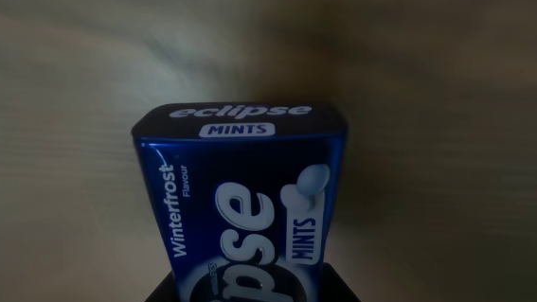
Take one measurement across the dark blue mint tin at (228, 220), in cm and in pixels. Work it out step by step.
True span ≈ 3.5 cm
Opposite edges: (156, 220), (330, 220)
Span in pixels = 330 - 156 = 174 px
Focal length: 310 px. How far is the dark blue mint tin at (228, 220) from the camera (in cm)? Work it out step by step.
Depth = focal length * true span / span in pixels = 310 * 3.5 / 174 = 6.2 cm
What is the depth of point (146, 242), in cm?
14.0
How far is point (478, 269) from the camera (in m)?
0.142
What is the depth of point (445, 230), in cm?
13.7
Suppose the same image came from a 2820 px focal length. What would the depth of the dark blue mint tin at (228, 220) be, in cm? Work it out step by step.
Depth = focal length * true span / span in pixels = 2820 * 3.5 / 174 = 56.7 cm
